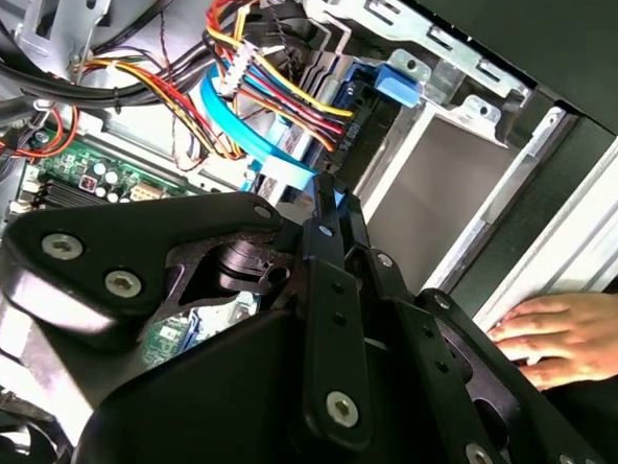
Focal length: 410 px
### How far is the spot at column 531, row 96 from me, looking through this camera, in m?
0.156 m

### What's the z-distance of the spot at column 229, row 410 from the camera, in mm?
64 mm

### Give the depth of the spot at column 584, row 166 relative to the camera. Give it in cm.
16.3 cm

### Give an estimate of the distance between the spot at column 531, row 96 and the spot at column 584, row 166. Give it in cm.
3.6 cm

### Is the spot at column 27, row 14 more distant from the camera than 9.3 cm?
Yes

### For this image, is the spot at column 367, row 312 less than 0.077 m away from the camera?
No

